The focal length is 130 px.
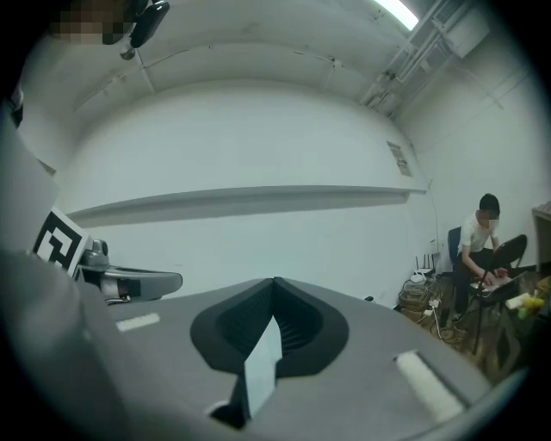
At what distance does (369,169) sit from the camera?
1.149m

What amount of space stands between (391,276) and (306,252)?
1105mm

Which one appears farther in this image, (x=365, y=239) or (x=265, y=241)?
(x=365, y=239)

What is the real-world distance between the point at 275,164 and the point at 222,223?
0.609 metres

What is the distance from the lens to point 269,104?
3.624 feet

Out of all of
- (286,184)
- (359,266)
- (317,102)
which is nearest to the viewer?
(286,184)

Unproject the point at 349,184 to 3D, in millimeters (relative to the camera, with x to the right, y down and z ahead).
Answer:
(637, -286, 1040)

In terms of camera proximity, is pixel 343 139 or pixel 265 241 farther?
pixel 343 139

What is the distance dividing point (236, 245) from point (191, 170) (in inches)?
25.56

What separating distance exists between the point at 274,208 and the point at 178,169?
808 millimetres

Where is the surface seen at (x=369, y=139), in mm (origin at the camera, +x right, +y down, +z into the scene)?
(1170, -971, 1285)

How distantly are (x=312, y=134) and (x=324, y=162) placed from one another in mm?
324

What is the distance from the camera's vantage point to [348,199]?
1.199 metres

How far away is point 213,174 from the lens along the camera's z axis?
0.851 m

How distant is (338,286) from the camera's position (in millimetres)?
978

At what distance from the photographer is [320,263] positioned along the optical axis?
3.283ft

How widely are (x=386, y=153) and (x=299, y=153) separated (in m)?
1.331

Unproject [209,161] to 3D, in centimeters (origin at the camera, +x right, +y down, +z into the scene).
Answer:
(-49.8, -41.7, 86.6)

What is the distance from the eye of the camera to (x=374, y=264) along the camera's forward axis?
3.557 feet

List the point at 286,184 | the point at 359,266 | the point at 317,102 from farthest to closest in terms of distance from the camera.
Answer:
the point at 317,102
the point at 359,266
the point at 286,184

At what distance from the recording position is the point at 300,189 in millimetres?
1022

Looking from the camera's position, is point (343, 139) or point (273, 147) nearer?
point (273, 147)

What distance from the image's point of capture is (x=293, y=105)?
1.163 metres
